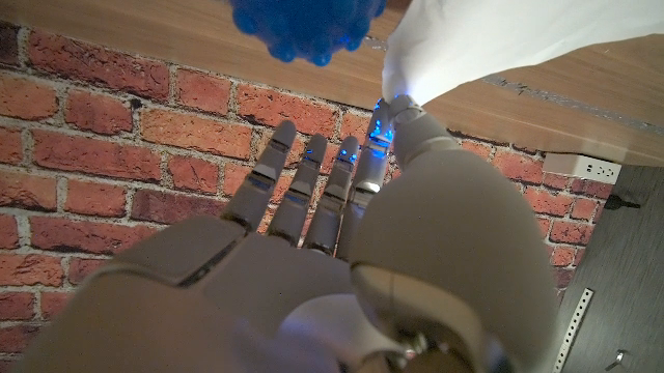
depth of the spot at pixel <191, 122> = 16.0 in
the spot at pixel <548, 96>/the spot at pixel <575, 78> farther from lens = the spot at pixel <548, 96>
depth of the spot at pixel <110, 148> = 15.4 in
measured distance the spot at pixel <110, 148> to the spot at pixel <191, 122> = 5.3 in
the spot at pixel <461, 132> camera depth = 20.7 in
